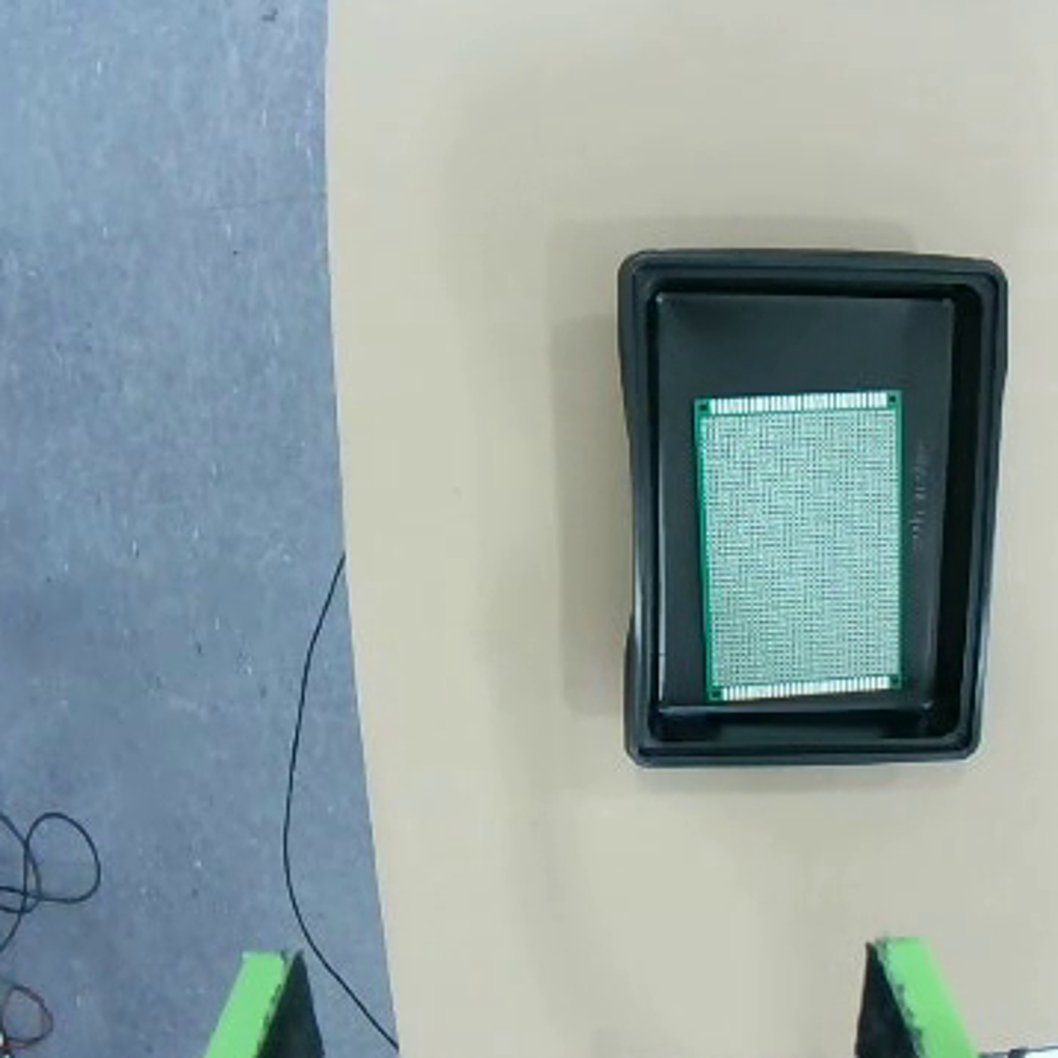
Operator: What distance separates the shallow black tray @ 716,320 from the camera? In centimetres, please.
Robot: About 38.1 cm.
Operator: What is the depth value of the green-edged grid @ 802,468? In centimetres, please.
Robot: About 39.7 cm.
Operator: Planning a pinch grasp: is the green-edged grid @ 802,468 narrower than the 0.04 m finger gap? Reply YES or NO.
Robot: NO.
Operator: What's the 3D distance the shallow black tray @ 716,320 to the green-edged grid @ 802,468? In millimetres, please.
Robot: About 65 mm.
